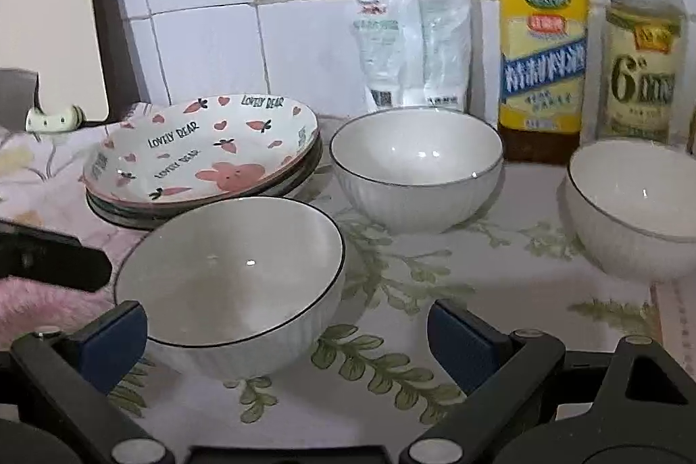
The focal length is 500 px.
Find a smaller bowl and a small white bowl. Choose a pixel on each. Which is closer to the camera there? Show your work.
Smaller bowl: pixel (415, 169), depth ≈ 38.1 cm
Small white bowl: pixel (652, 215), depth ≈ 28.1 cm
Depths: 28.1 < 38.1
Closer: small white bowl
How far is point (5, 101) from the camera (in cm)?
69.5
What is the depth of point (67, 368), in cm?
7.7
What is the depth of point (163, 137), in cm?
47.8
